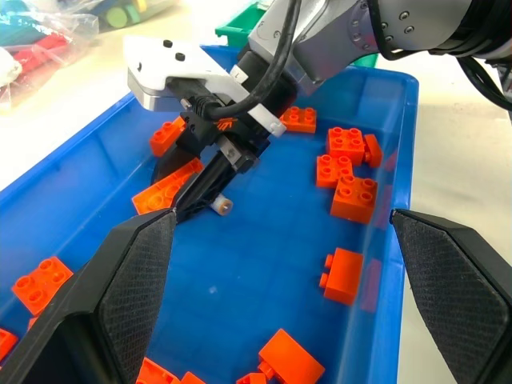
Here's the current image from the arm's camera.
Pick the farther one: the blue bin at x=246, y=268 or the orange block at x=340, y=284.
blue bin
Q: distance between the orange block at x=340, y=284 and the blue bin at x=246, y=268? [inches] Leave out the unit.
2.6
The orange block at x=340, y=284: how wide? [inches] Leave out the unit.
0.7
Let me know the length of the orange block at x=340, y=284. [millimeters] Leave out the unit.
31
